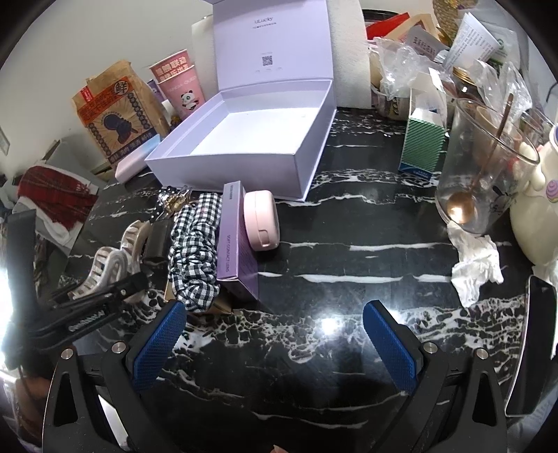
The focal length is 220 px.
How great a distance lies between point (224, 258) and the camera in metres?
0.137

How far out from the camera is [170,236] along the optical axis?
0.180 meters

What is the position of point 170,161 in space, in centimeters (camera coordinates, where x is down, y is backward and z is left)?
(-9.5, -23.2, 13.0)

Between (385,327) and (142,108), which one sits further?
(142,108)

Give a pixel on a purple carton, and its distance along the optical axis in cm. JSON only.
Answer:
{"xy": [237, 240], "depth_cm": 14.3}

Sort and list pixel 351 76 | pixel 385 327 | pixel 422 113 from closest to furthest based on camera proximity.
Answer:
1. pixel 385 327
2. pixel 422 113
3. pixel 351 76

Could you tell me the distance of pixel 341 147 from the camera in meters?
0.252

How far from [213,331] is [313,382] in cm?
9.1

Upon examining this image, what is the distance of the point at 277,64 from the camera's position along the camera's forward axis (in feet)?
0.911

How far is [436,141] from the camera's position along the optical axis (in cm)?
15.1

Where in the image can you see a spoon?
(464,206)

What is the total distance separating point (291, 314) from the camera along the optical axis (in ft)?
0.519

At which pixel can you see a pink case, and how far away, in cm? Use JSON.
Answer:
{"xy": [262, 220], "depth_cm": 15.7}

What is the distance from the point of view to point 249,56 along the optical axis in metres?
0.282

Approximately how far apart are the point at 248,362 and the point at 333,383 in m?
0.066

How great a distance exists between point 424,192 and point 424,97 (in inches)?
4.90

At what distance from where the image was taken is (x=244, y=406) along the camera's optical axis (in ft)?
0.405

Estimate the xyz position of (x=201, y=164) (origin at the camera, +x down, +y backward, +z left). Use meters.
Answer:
(-0.082, -0.221, 0.082)

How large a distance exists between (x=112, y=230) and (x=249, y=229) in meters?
0.275

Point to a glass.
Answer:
(485, 167)

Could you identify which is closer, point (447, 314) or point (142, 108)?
point (447, 314)
